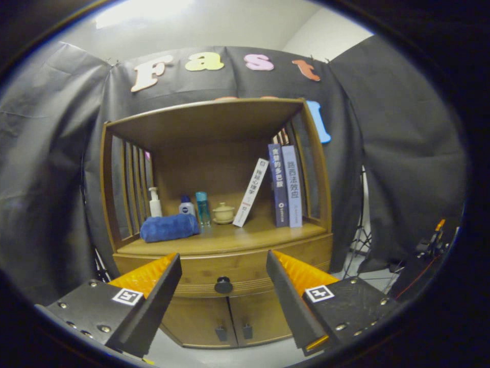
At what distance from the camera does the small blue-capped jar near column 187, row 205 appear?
Roughly 604 mm.
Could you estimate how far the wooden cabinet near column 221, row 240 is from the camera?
Roughly 403 mm.
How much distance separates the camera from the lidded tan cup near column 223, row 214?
Roughly 591 mm.
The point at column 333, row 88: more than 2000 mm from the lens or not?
No.
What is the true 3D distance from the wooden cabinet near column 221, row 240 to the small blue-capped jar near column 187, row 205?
Roughly 268 mm.
